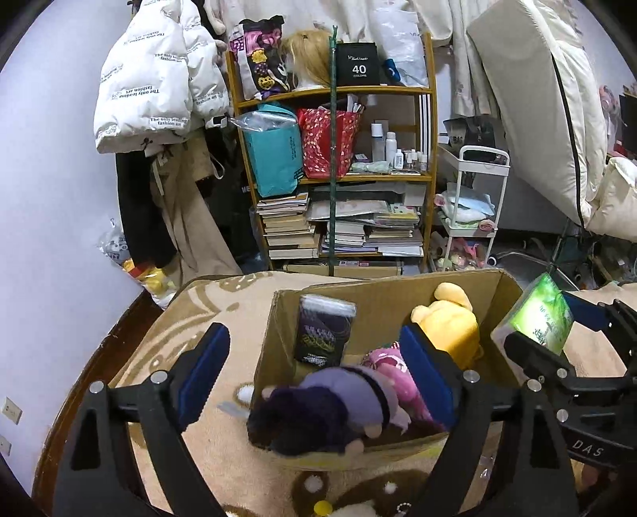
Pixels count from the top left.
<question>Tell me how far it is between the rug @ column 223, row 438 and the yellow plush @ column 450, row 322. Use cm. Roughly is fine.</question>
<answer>Roughly 25 centimeters.</answer>
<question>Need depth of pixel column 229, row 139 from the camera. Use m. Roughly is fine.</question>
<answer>Roughly 0.92 meters.</answer>
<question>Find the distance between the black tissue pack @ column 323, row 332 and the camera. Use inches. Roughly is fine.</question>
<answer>Roughly 8 inches.</answer>
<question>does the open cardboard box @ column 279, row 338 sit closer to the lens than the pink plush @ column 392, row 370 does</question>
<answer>Nope.</answer>
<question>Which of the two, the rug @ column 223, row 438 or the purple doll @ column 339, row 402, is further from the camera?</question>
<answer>The rug.</answer>
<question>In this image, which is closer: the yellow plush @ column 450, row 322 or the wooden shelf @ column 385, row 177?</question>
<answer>The yellow plush.</answer>
